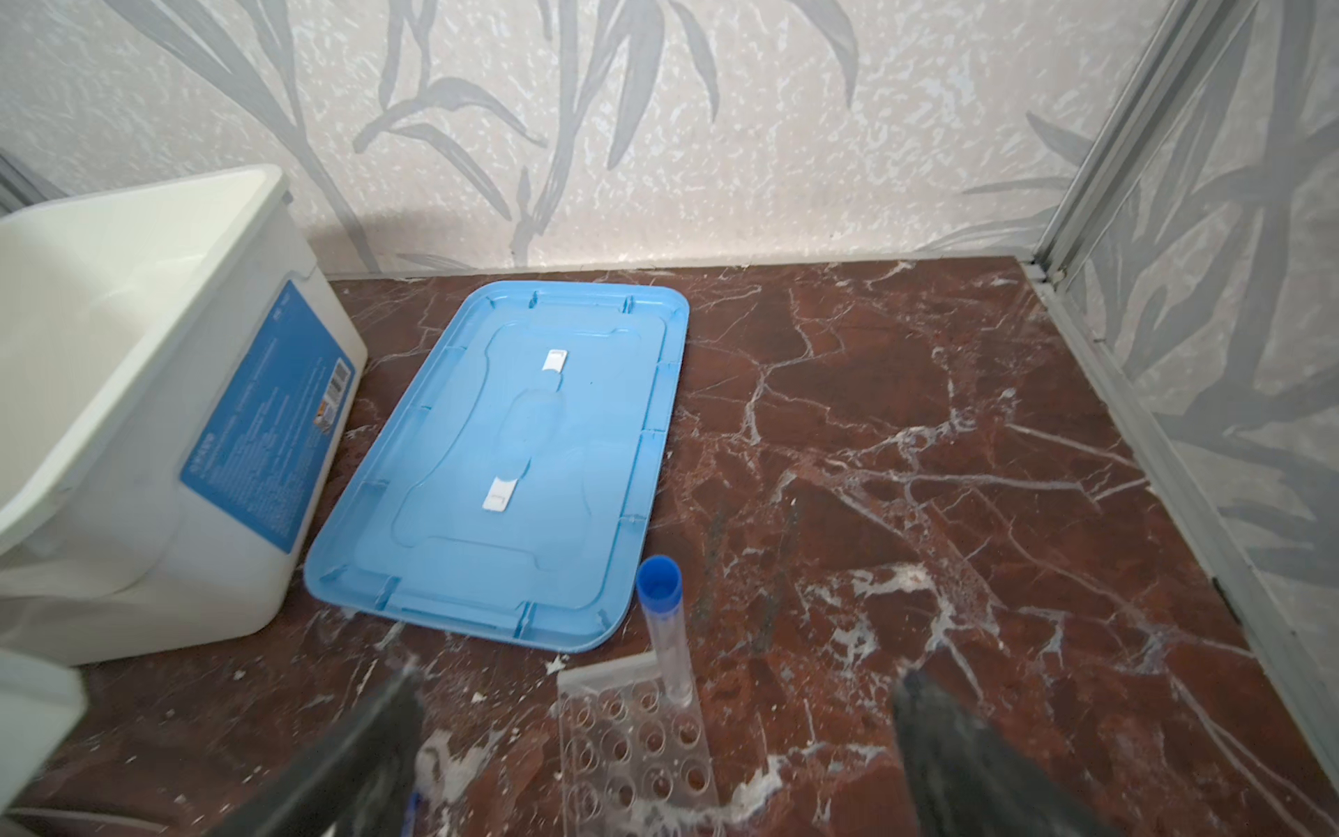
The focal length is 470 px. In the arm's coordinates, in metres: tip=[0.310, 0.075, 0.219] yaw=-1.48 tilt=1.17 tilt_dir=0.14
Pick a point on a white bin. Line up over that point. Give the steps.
White bin: at (183, 353)
Going straight down, the gripper lands at: (695, 786)
Offset right in the image ~ -0.281 m
Offset up in the image ~ 0.188 m
Image right, in the arm's axes = (cos(yaw), sin(yaw)) = (cos(-1.48), sin(-1.48)) = (0.091, -0.996)
Image up, in the arm's axes = (-sin(yaw), cos(yaw)) = (0.996, 0.091)
Move = offset right * image right + offset up * image up = -0.281 * (0.091, -0.996) + 0.188 * (0.996, 0.091) = (0.162, 0.297) m
New position = tip + move = (0.310, 0.075) + (0.162, 0.297) = (0.472, 0.372) m
Length of the move = sqrt(0.162**2 + 0.297**2) = 0.338 m
Already lined up (within 0.02 m)? 0.338 >= 0.02, so no
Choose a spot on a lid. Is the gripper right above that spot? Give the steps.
Lid: at (485, 530)
Going straight down, the gripper lands at: (695, 786)
Offset right in the image ~ -0.147 m
Offset up in the image ~ 0.149 m
Image right, in the arm's axes = (cos(yaw), sin(yaw)) = (cos(-1.48), sin(-1.48)) = (0.091, -0.996)
Image up, in the arm's axes = (-sin(yaw), cos(yaw)) = (0.996, 0.091)
Move = offset right * image right + offset up * image up = -0.147 * (0.091, -0.996) + 0.149 * (0.996, 0.091) = (0.135, 0.160) m
New position = tip + move = (0.310, 0.075) + (0.135, 0.160) = (0.445, 0.235) m
Length of the move = sqrt(0.135**2 + 0.160**2) = 0.209 m
Lined up (within 0.02 m)? 0.209 >= 0.02, so no
